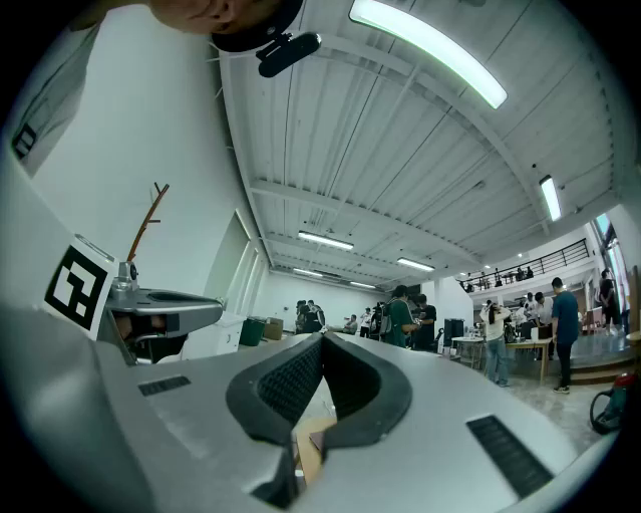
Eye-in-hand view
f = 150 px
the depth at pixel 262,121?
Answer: approximately 135 cm
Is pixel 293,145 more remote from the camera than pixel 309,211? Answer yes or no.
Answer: no
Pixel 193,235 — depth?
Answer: approximately 146 cm
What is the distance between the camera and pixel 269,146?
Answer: approximately 165 cm
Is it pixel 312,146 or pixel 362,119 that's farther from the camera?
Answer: pixel 312,146
